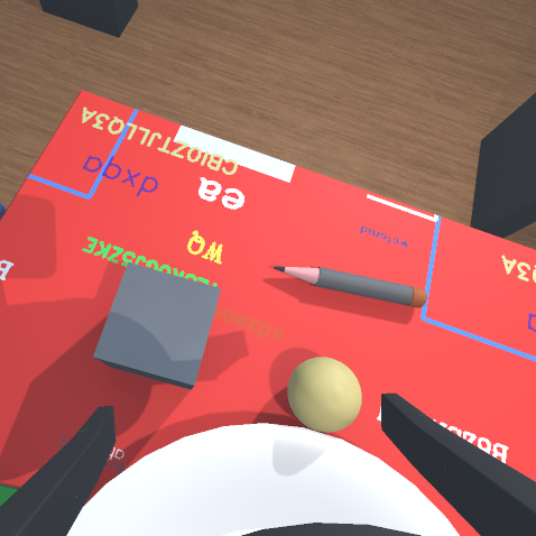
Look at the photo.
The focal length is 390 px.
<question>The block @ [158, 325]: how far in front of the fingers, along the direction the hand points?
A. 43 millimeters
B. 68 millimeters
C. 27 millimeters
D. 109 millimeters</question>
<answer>B</answer>
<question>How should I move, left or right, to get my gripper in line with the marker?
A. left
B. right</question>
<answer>B</answer>
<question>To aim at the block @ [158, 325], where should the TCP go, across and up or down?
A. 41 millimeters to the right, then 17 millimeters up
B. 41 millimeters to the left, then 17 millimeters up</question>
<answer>B</answer>
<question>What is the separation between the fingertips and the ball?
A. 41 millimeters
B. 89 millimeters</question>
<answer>B</answer>
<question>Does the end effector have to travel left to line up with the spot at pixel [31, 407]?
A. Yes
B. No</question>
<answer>A</answer>
